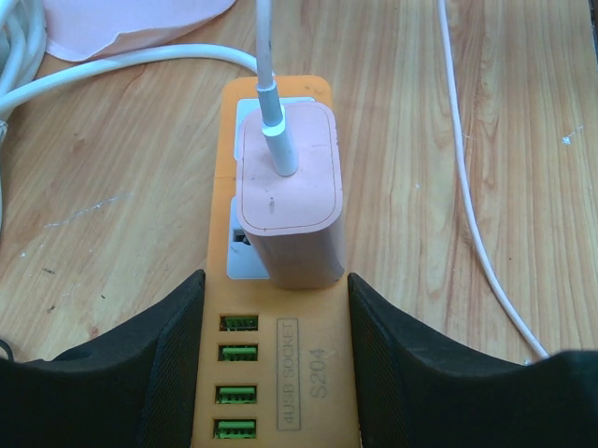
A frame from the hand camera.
<question>If a hook dragged the pink cloth at [98, 28] horizontally until it lined up with the picture's centre, would it move right or left?</question>
<answer>right</answer>
<question>Splitting the photo down the middle, which half would be safe to throw away if the part of the pink cloth at [98, 28] is needed, right or left?</question>
<answer>right</answer>
